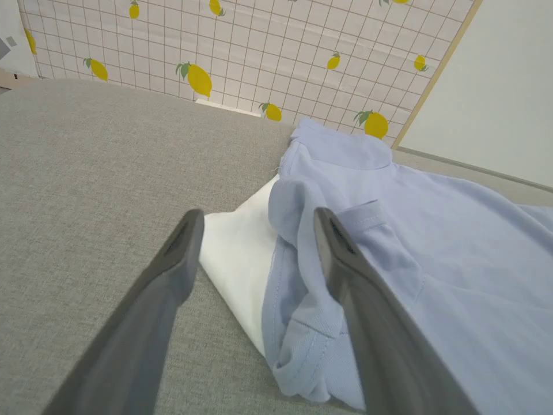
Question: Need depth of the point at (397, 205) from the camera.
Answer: approximately 12.6 inches

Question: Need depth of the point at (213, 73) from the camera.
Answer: approximately 32.8 inches

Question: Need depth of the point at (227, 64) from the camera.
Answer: approximately 32.0 inches

